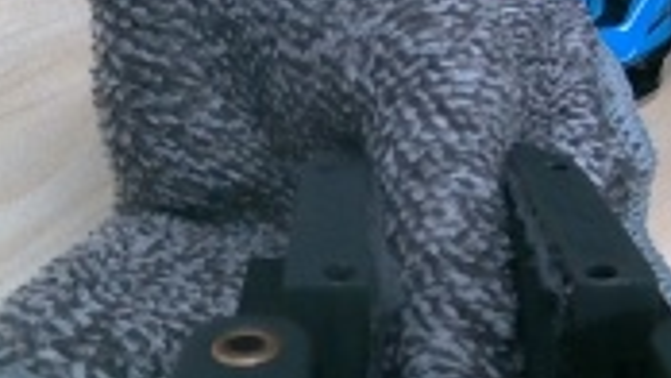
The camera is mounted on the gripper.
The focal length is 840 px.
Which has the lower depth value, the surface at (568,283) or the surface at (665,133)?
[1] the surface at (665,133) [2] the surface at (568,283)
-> 2
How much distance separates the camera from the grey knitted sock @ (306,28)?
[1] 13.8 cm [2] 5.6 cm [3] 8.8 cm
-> 3
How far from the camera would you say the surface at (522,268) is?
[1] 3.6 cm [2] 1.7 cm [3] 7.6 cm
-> 3
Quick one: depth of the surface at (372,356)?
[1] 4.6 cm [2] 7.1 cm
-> 2
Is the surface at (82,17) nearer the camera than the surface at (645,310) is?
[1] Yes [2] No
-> 2
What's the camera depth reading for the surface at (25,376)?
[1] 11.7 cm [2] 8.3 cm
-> 2
